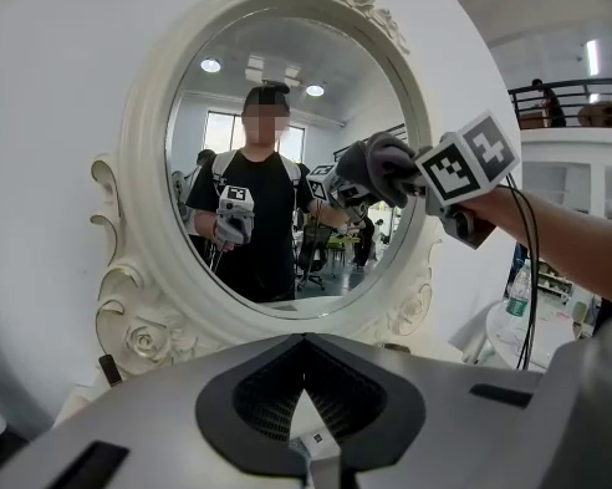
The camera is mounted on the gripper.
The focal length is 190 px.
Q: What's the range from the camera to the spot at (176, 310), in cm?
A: 20.6 cm.
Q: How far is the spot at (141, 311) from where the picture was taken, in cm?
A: 18.7 cm.
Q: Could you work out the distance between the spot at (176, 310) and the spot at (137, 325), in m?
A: 0.060 m.
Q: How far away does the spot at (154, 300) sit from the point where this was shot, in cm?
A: 19.3 cm.
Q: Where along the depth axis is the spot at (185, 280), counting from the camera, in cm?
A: 19.9 cm.
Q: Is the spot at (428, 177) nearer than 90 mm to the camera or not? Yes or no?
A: No.
